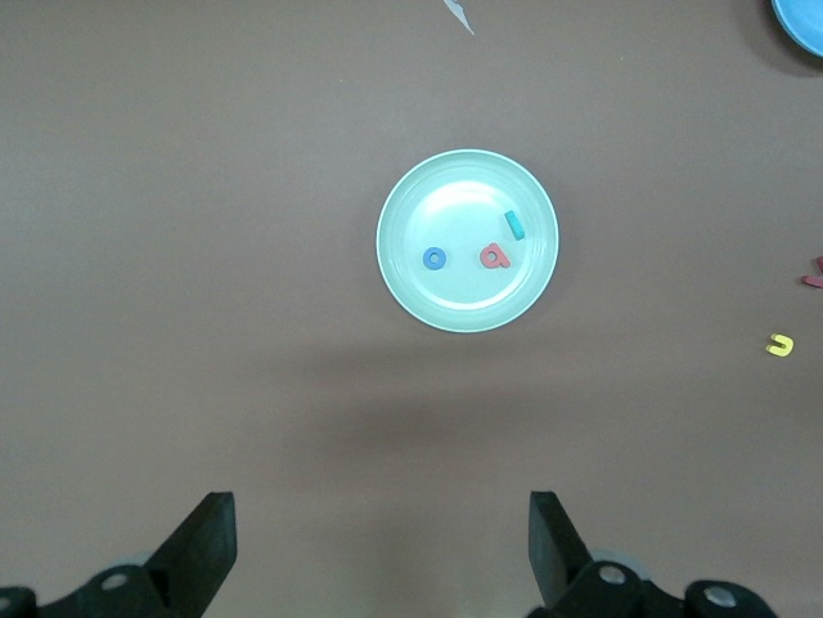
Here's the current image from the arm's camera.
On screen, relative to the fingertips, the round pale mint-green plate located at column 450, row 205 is higher.
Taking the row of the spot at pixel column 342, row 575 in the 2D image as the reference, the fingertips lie above it.
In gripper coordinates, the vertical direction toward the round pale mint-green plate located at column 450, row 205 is up.
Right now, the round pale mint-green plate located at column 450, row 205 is 43cm from the gripper tips.
